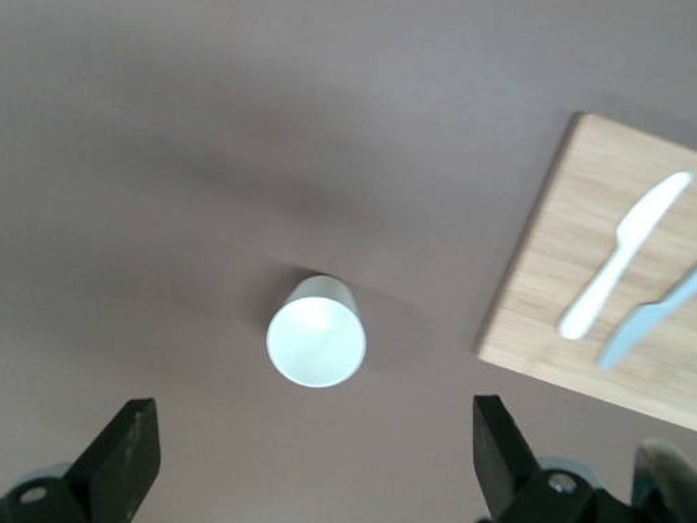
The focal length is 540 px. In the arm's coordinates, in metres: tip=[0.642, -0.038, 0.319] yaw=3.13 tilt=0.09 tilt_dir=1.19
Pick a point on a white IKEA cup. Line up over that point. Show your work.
White IKEA cup: pixel (314, 335)
Where the gripper would land: (346, 204)
Error right in the picture ≈ -0.031 m
Error up in the picture ≈ -0.120 m
Picture right, in the arm's axes = (cos(yaw), sin(yaw)) = (cos(3.13), sin(3.13)) = (-1.000, 0.012)
Picture up, in the arm's axes = (-sin(yaw), cos(yaw)) = (-0.012, -1.000)
Move = error right × picture right + error up × picture up = -0.031 × (-1.000, 0.012) + (-0.120) × (-0.012, -1.000) = (0.032, 0.120) m
Goal = tip + move = (0.642, -0.038) + (0.032, 0.120) = (0.674, 0.082) m
Length of the move = √(0.032² + 0.120²) = 0.124 m
Already lined up (within 0.02 m)? 0.124 ≥ 0.02, so no
